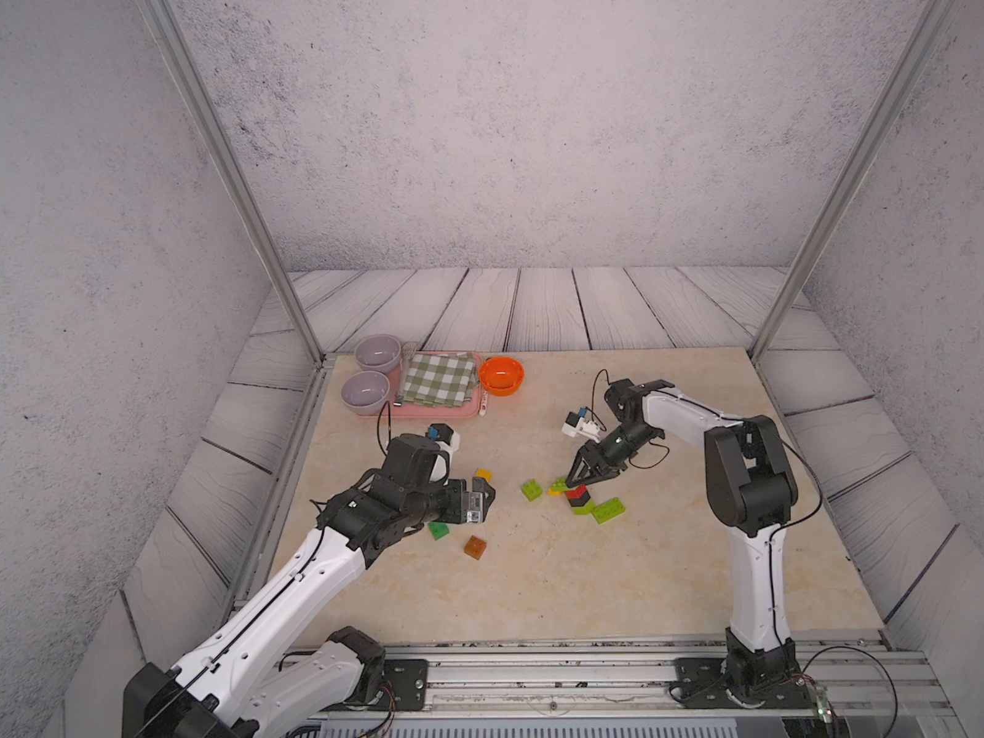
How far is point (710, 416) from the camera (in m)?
0.65
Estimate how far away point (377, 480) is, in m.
0.59
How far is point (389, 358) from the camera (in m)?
1.16
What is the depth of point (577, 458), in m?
0.89
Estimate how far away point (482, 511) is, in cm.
68.4
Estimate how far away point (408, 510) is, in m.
0.61
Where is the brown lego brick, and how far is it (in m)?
(473, 547), 0.883 m
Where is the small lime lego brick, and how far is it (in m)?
(532, 490), 0.960 m
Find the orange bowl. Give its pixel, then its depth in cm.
(501, 376), 113.9 cm
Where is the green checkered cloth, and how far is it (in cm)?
(447, 379), 116.6 cm
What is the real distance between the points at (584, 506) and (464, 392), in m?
0.41
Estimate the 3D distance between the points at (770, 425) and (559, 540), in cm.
46.6
